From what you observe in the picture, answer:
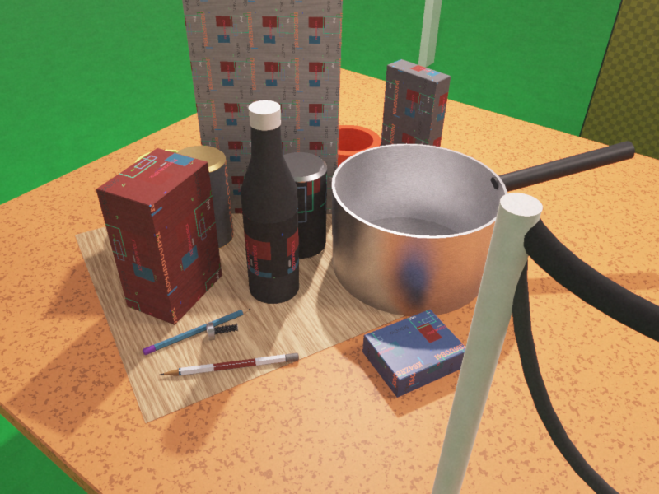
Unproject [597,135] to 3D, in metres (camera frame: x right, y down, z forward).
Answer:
(0.814, -0.339, 1.780)

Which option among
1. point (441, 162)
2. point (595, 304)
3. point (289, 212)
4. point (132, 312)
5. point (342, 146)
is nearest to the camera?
point (595, 304)

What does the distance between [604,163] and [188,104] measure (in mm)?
2225

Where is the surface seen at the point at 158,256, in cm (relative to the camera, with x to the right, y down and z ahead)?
(-17.2, 1.0, 59.2)

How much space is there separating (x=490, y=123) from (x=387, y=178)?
385mm

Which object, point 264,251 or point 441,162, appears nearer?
point 264,251

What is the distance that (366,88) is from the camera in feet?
3.864

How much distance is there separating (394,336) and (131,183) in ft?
1.012

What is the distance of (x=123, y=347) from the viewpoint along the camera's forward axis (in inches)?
24.58

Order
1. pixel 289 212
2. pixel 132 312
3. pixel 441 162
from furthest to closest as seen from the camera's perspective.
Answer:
pixel 441 162 > pixel 132 312 > pixel 289 212

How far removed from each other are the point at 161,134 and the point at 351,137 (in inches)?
12.99

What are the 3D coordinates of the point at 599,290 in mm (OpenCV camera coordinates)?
(103, 17, 225)

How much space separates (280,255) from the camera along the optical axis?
64.0 centimetres

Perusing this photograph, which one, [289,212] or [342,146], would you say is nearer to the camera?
[289,212]

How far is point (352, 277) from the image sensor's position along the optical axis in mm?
678

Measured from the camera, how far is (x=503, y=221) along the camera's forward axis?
0.745ft

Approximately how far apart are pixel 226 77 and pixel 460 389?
0.526m

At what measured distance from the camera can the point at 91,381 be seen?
1.935ft

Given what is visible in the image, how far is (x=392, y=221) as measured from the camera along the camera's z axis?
809 millimetres

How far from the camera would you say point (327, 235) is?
78.8 cm

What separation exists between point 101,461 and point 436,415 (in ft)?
1.017

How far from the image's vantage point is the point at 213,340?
0.635 metres

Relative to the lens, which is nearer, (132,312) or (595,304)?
(595,304)
